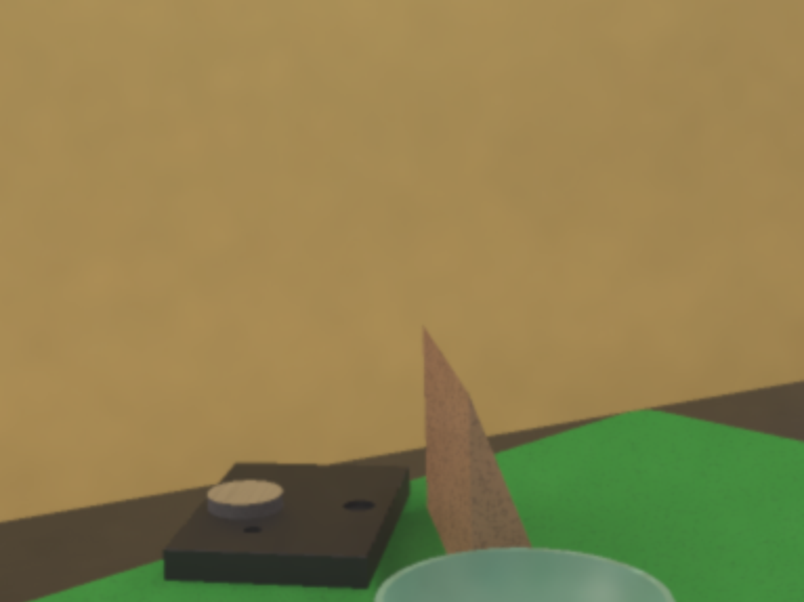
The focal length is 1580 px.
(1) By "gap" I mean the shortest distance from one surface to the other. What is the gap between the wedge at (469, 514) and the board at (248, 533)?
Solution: 1.2 cm.
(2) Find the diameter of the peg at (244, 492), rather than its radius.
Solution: 3.6 cm.
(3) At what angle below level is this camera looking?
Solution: 11 degrees.
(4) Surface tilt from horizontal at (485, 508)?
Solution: 90 degrees.
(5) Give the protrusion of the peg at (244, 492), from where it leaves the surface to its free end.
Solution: 0.7 cm.
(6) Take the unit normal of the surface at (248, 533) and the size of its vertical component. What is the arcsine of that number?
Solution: 88 degrees.
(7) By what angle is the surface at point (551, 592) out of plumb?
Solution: 41 degrees.
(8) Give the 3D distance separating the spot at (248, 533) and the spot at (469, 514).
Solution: 11.6 cm.
